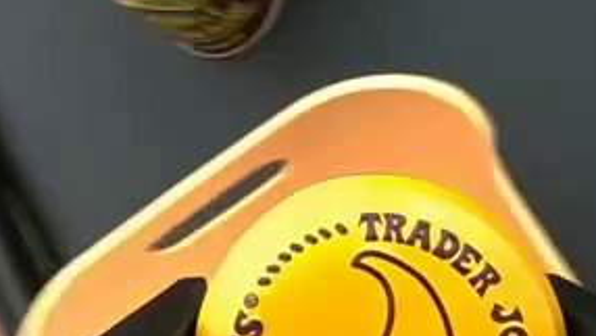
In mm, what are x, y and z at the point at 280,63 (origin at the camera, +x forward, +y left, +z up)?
(247, 6, 38)

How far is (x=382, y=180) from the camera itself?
8.3cm

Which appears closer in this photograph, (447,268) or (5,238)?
(447,268)

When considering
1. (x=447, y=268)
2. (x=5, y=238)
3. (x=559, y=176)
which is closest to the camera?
(x=447, y=268)

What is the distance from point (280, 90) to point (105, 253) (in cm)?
10.0

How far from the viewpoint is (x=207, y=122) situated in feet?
0.828

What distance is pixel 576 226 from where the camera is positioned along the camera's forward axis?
213 mm

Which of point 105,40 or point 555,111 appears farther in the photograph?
point 105,40

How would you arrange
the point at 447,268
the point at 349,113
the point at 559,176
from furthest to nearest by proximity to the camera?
the point at 559,176, the point at 349,113, the point at 447,268

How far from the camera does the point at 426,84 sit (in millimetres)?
155

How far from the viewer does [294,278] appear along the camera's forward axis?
80mm

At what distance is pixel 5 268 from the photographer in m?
0.256

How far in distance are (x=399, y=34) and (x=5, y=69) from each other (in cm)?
16.2

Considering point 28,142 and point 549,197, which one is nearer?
point 549,197

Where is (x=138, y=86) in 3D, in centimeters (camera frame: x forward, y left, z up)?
(26.2, 6.1, 3.1)

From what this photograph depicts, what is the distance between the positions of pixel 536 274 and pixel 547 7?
6.56 inches

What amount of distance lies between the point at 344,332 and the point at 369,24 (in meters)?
0.177

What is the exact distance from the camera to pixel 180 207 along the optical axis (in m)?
0.163

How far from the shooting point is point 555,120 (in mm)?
219

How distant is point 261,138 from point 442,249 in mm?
82

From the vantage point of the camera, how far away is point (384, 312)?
79mm

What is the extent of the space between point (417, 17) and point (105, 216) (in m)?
0.137

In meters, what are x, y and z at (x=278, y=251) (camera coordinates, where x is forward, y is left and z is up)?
(0.081, 0.002, -0.010)
